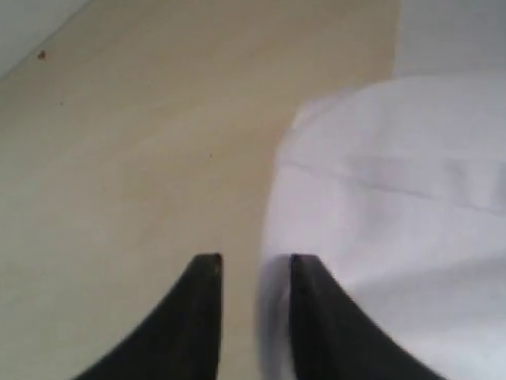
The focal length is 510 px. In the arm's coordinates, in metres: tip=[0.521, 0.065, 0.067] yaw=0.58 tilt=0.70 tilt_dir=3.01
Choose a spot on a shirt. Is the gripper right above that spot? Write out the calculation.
Shirt: at (443, 240)
Going straight down, the gripper lands at: (389, 254)
Gap right in the image ≈ 0.020 m
Gap up in the image ≈ 0.007 m
Image right, in the arm's axes = (cos(yaw), sin(yaw)) = (cos(0.58), sin(0.58)) = (0.836, 0.548)
Image up, in the arm's axes = (-sin(yaw), cos(yaw)) = (-0.548, 0.836)
Move = gap right * image right + gap up * image up = 0.020 * (0.836, 0.548) + 0.007 * (-0.548, 0.836) = (0.013, 0.017) m
Target = tip + move = (0.521, 0.065) + (0.013, 0.017) = (0.534, 0.082) m
Length of the move = sqrt(0.013^2 + 0.017^2) = 0.021 m
Lined up (within 0.02 m)? 0.021 >= 0.02, so no
